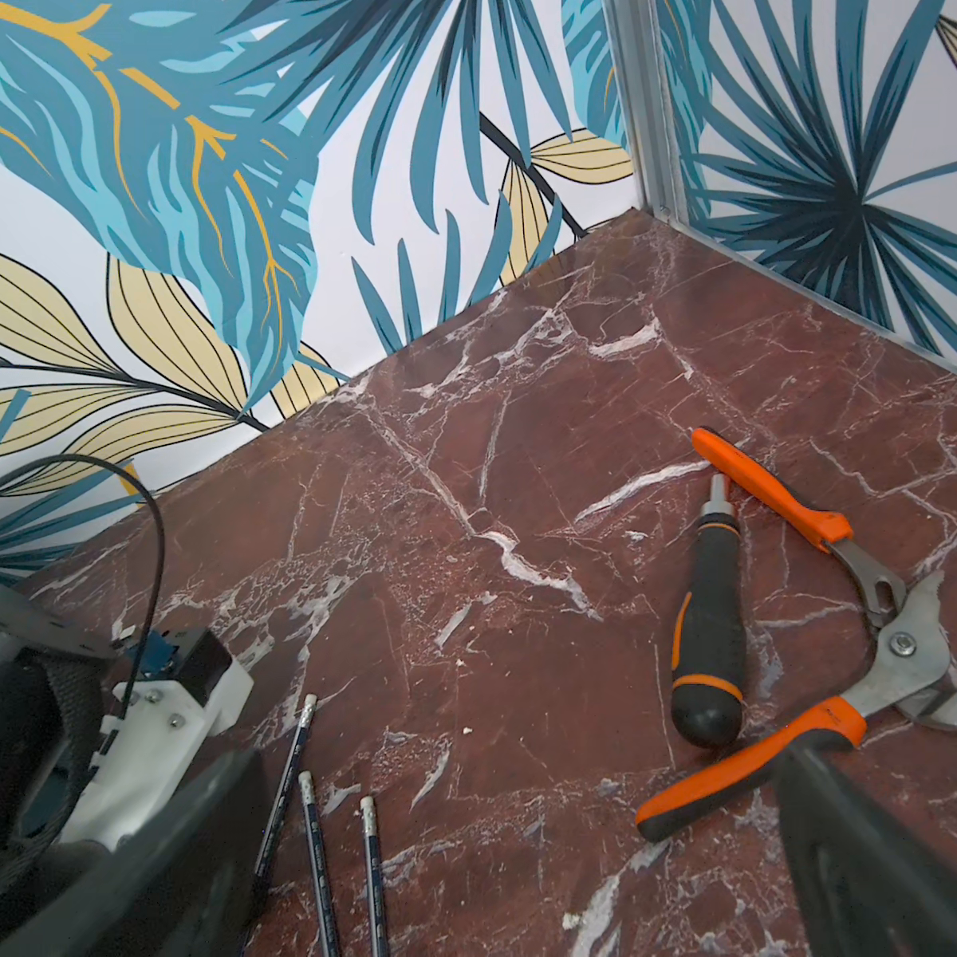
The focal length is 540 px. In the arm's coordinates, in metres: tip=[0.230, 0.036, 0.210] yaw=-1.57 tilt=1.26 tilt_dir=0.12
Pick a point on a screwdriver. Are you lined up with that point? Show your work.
Screwdriver: at (707, 629)
Spot straight below the gripper: (688, 931)
Offset right in the image ≈ 0.038 m
Offset up in the image ≈ 0.106 m
Image right, in the arm's axes = (cos(yaw), sin(yaw)) = (cos(-1.57), sin(-1.57)) = (0.001, -1.000)
Image up, in the arm's axes = (-sin(yaw), cos(yaw)) = (1.000, 0.001)
Move = offset right * image right + offset up * image up = 0.038 * (0.001, -1.000) + 0.106 * (1.000, 0.001) = (0.106, -0.038) m
Goal = tip + move = (0.230, 0.036) + (0.106, -0.038) = (0.336, -0.002) m
Length of the move = sqrt(0.106^2 + (-0.038)^2) = 0.113 m
Lined up (within 0.02 m)? 0.113 >= 0.02, so no
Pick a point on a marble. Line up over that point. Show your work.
Marble: at (431, 553)
Spot straight below the gripper: (688, 931)
Offset right in the image ≈ -0.145 m
Offset up in the image ≈ 0.215 m
Image right, in the arm's axes = (cos(yaw), sin(yaw)) = (cos(-1.57), sin(-1.57)) = (0.001, -1.000)
Image up, in the arm's axes = (-sin(yaw), cos(yaw)) = (1.000, 0.001)
Move = offset right * image right + offset up * image up = -0.145 * (0.001, -1.000) + 0.215 * (1.000, 0.001) = (0.215, 0.145) m
Goal = tip + move = (0.230, 0.036) + (0.215, 0.145) = (0.445, 0.181) m
Length of the move = sqrt(0.215^2 + 0.145^2) = 0.259 m
Lined up before the move (within 0.02 m)? 0.259 >= 0.02, so no
